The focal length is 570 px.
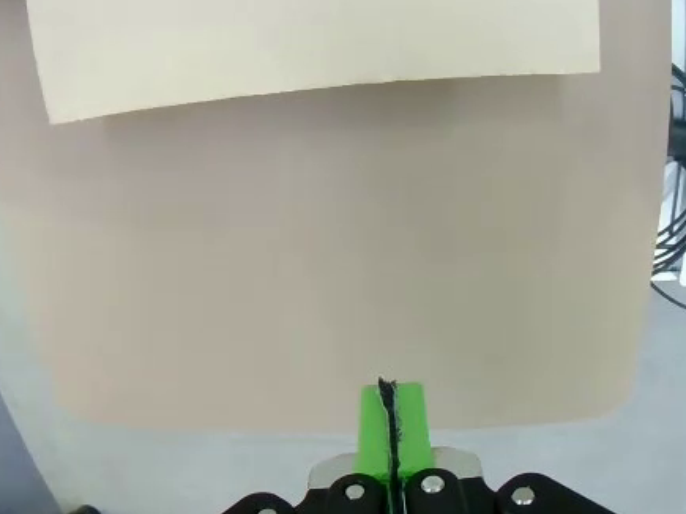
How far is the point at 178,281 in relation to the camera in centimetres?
48.9

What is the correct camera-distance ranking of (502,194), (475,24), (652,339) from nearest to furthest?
(475,24) → (502,194) → (652,339)

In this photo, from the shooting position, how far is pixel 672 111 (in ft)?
1.671

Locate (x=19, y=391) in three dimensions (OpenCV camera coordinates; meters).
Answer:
(-1.160, 0.482, 1.788)

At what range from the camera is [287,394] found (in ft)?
1.751

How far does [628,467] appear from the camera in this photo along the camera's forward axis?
1.602m

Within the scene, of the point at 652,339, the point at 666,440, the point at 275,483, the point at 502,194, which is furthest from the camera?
the point at 275,483

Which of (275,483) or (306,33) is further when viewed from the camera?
(275,483)

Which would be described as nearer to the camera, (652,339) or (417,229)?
(417,229)

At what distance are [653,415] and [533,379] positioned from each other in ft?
4.190

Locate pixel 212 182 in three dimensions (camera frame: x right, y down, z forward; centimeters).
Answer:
(-10.5, -6.0, 44.7)

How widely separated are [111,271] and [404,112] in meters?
0.293

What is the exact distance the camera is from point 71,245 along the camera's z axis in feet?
1.585

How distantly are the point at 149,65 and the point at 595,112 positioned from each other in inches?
12.52

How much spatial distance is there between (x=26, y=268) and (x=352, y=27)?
0.397 metres

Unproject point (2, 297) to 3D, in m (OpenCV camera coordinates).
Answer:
(-1.098, 0.129, 1.617)

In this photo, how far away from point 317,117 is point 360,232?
0.322 feet

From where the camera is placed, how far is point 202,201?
0.455 meters

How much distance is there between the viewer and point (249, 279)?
48.2cm

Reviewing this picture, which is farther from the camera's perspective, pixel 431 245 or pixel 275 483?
pixel 275 483

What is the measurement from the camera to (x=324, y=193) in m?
0.444

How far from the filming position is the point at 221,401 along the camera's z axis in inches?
21.48

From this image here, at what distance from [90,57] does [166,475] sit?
185.9cm
